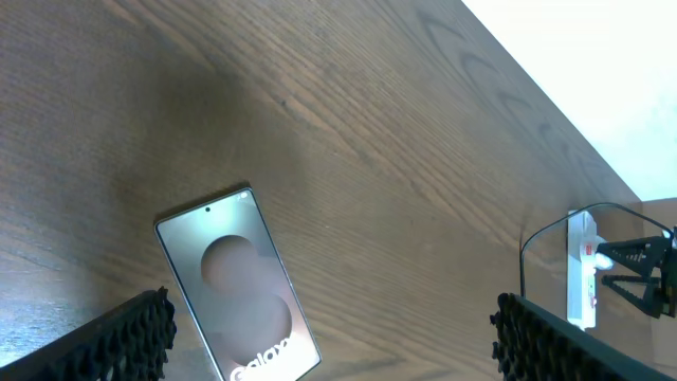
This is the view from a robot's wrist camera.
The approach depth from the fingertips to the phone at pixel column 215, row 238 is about 147 millimeters.
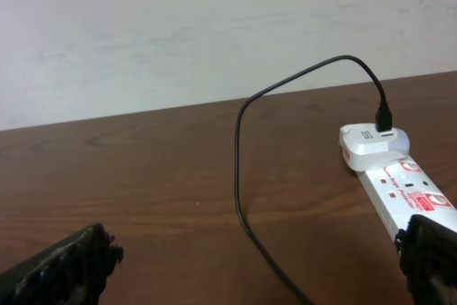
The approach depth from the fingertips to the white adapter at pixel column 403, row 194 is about 170 millimeters.
